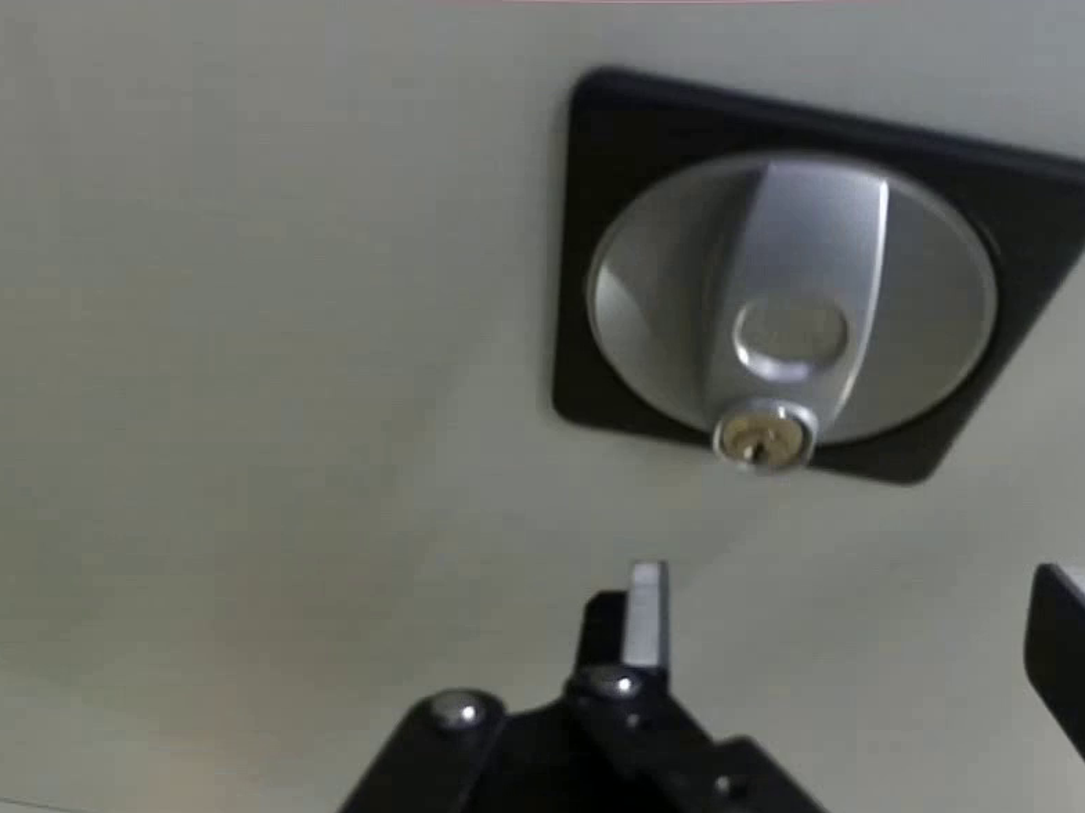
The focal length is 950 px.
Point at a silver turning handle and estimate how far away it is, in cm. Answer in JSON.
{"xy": [813, 264], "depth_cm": 17.7}
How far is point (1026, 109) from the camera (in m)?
0.165
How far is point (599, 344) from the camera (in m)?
0.209
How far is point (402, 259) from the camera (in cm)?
20.2
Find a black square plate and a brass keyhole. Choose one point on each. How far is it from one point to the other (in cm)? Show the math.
Black square plate: pixel (626, 125), depth ≈ 17.0 cm
Brass keyhole: pixel (761, 438), depth ≈ 20.3 cm
Gap in the image plane ≈ 6.1 cm
Depth gap = 20.3 − 17.0 = 3.3 cm
Distance = √(gap in the image plane² + depth gap²) = √(6.1² + 3.3²) = 6.9 cm
